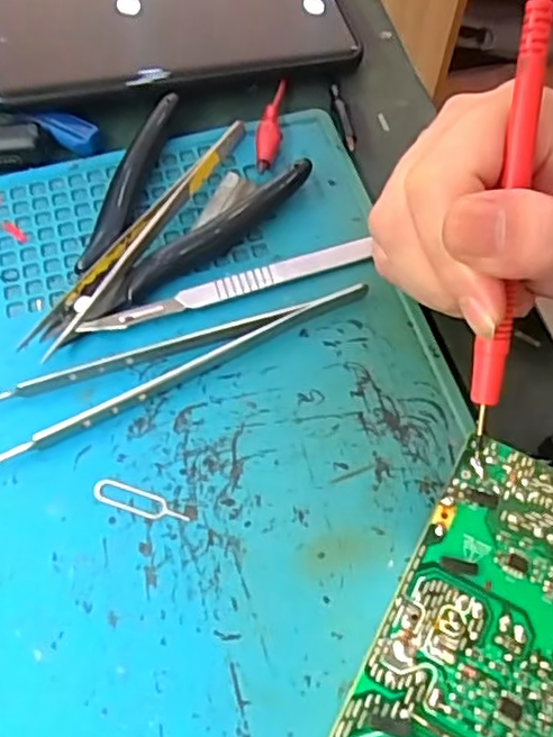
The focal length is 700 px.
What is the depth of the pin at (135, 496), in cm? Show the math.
Opposite edges: (93, 486), (191, 520)
Actual size across the line of sight ≈ 3.4 cm
Size in pixels = √((191 − 93)² + (520 − 486)²) = 104 px
Depth = focal length × actual size ÷ size in pixels = 700 × 3.4 ÷ 104 = 22.9 cm
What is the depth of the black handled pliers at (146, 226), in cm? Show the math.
Opposite edges: (245, 128), (47, 354)
Actual size across the line of sight ≈ 11.8 cm
Size in pixels = √((245 − 47)² + (354 − 128)²) = 300 px
Depth = focal length × actual size ÷ size in pixels = 700 × 11.8 ÷ 300 = 27.5 cm
